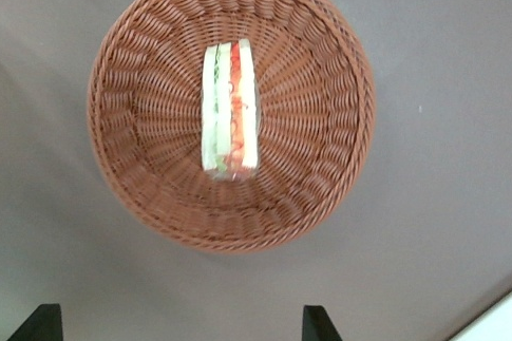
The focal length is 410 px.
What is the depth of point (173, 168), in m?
0.480
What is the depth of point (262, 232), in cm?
45.5
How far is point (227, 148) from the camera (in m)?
0.356
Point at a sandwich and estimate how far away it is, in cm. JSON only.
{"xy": [228, 110], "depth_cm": 37.3}
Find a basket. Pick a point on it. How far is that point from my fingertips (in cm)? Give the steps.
Where the fingertips would meet: pixel (185, 310), depth: about 16.3 cm
Basket: pixel (138, 132), depth: about 47.3 cm
Forward = object depth - fingertip depth = 47.3 - 16.3 = 31.0 cm
Right of the fingertips: about -7.7 cm
Down from the fingertips: about -10.7 cm
Total distance = sqrt(forward^2 + right^2 + down^2) = sqrt(31.0^2 + (-7.7)^2 + (-10.7)^2) = 33.7 cm
